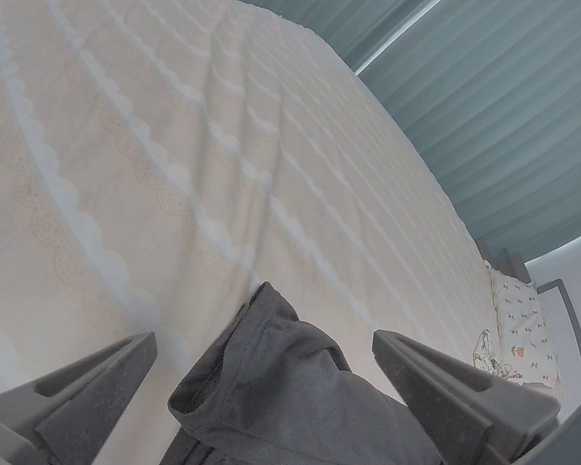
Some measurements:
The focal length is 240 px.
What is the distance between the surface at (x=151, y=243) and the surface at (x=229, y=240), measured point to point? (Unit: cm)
A string stretched from the surface at (x=151, y=243) to the surface at (x=229, y=240) would measure 5.9 centimetres.
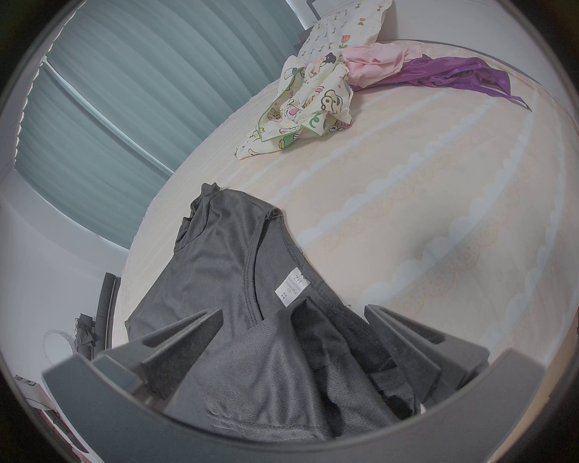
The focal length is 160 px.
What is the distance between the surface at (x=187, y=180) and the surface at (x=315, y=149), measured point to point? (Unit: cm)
A string stretched from the surface at (x=187, y=180) to the surface at (x=315, y=149) would measure 58.2 centimetres.
